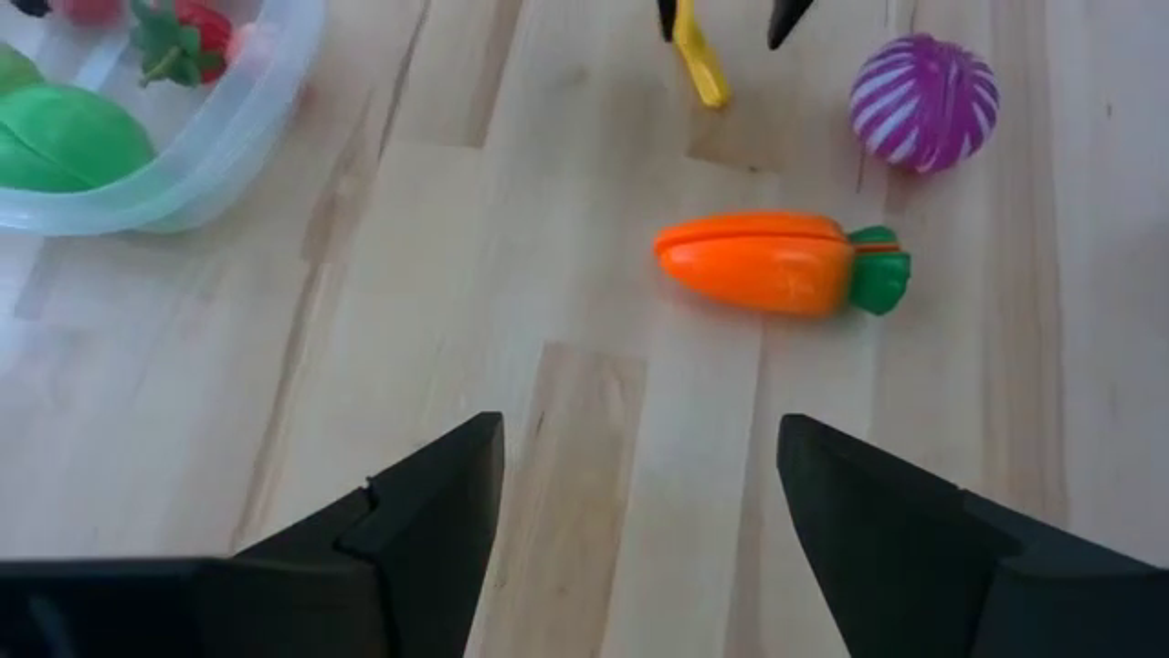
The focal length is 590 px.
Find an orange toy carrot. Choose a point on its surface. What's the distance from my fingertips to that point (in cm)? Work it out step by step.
Where the fingertips would meet: pixel (644, 438), depth ~ 11.0 cm
Orange toy carrot: pixel (777, 262), depth ~ 21.2 cm
Forward = object depth - fingertip depth = 21.2 - 11.0 = 10.2 cm
Right of the fingertips ~ 5.7 cm
Down from the fingertips ~ -4.5 cm
Distance = sqrt(forward**2 + right**2 + down**2) = sqrt(10.2**2 + 5.7**2 + (-4.5)**2) = 12.5 cm
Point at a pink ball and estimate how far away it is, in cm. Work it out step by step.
Location: (923, 108)
Edge pixels: (861, 73), (987, 136)
Size in the image = sqrt((987 - 861)**2 + (136 - 73)**2) = 141 px
True size ~ 5.4 cm
Distance = focal length * true size / size in the image = 590 * 5.4 / 141 = 22.6 cm
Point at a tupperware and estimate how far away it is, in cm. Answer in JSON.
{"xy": [212, 125], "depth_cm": 20.8}
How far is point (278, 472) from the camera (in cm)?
22.6
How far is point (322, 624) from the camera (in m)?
0.048
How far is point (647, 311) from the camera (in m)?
0.242
